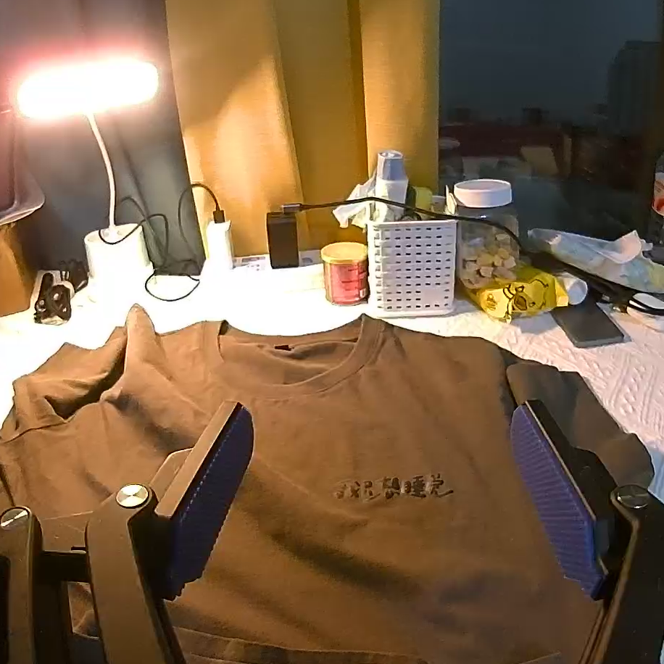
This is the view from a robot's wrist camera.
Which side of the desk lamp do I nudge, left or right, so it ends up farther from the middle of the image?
Right
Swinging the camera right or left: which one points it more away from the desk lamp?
Right
